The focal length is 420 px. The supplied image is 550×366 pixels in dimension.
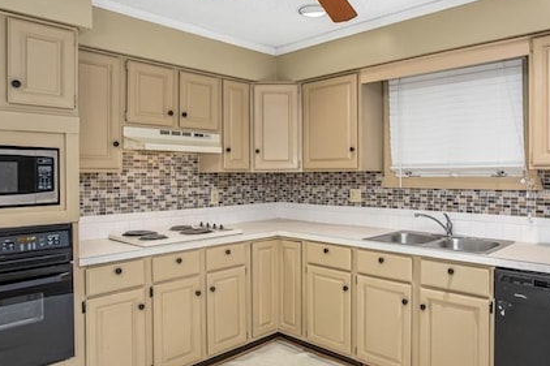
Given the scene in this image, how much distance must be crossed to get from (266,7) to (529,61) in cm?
171

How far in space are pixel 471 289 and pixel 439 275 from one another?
0.20 meters

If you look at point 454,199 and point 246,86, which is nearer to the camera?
point 454,199

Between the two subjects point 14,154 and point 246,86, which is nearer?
point 14,154

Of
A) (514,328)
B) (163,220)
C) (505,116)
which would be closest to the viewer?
(514,328)

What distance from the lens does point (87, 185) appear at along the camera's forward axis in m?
3.16

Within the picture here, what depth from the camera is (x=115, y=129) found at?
2.96 m

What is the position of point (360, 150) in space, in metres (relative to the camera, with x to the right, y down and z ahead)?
(0.68, -0.26, 3.28)

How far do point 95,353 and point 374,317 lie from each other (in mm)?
1722

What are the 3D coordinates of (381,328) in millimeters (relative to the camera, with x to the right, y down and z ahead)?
(719, 979, 2809)

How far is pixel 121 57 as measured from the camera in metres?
2.99

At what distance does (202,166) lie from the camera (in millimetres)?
3713

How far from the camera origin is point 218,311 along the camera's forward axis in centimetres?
316

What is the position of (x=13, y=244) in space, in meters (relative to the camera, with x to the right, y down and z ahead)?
(-1.29, 0.30, 2.27)

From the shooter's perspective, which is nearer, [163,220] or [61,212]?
[61,212]

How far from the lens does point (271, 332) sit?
352 cm

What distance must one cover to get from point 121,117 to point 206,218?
1215 mm

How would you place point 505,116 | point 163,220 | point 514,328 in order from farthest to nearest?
point 163,220
point 505,116
point 514,328

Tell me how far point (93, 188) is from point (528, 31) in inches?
119

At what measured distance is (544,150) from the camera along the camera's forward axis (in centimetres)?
228

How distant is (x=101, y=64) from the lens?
114 inches

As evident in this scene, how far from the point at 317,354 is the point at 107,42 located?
2669 mm

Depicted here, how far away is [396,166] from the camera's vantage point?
10.9 ft
